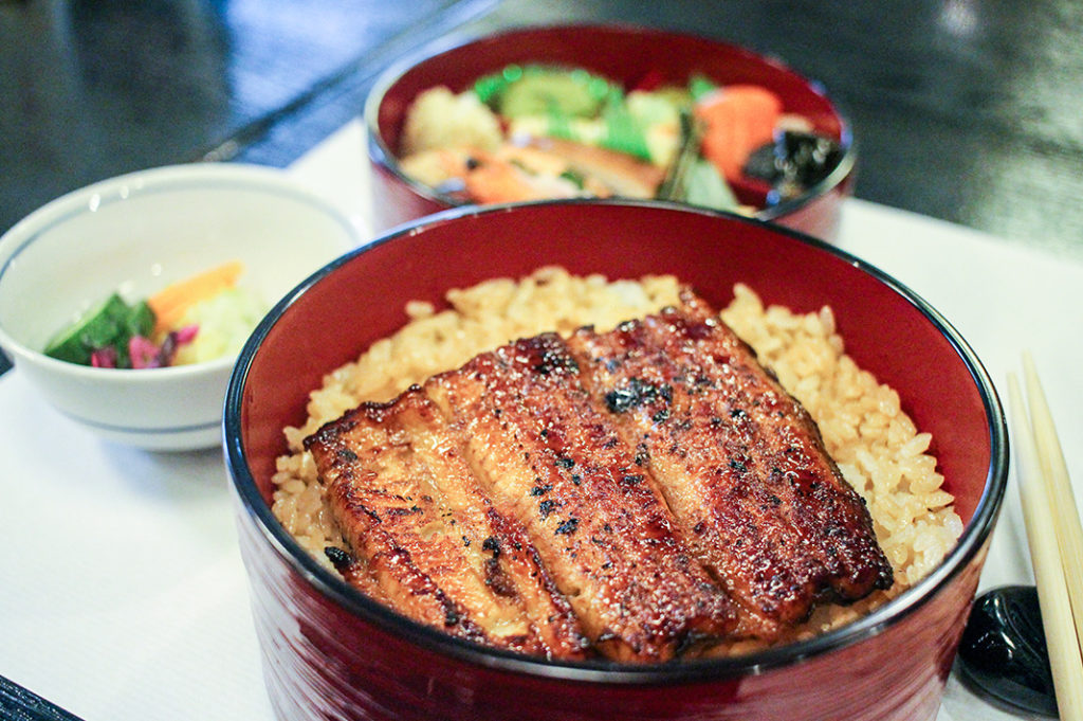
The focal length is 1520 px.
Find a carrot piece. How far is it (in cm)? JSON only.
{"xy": [190, 293], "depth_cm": 36.9}
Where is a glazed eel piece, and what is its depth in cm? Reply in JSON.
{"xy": [734, 463], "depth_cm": 27.9}
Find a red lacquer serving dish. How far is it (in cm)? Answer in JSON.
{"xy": [611, 64], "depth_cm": 49.3}
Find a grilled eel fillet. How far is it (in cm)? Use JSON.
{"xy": [600, 496], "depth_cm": 27.2}
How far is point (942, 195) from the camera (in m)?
0.46
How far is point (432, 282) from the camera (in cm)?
33.2
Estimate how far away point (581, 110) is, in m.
0.48
